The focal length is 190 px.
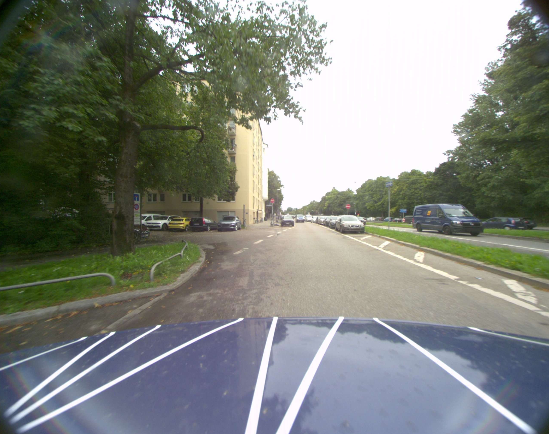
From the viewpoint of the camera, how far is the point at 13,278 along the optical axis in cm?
450

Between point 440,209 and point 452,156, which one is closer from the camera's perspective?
point 440,209

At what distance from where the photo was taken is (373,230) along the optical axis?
600 inches

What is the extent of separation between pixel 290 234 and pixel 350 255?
7.85m

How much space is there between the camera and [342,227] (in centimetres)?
1613

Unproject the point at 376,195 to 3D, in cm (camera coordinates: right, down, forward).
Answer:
(3993, -819, 7633)

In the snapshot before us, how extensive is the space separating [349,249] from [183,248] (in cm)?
732

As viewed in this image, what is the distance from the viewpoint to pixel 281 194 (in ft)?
222

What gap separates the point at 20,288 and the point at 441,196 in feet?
200

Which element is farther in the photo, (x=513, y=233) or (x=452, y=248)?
(x=513, y=233)

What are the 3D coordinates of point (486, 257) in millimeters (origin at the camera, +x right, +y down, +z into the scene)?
(6052, 1157, 5517)

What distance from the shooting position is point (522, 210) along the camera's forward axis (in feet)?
108

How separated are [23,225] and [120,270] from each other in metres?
6.45

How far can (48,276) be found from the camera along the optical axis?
422 centimetres

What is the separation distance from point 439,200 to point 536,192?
57.4 ft

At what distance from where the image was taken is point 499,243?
10.7m

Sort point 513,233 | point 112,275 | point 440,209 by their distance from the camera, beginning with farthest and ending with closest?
point 440,209 → point 513,233 → point 112,275

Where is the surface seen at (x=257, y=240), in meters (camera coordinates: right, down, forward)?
(-1.17, 1.56, 12.90)

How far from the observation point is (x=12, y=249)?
306 inches

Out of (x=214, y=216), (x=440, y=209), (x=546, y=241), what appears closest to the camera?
(x=546, y=241)

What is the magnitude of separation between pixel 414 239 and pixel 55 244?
16.3 m

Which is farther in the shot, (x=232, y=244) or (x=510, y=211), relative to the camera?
(x=510, y=211)

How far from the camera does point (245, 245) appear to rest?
10984 millimetres
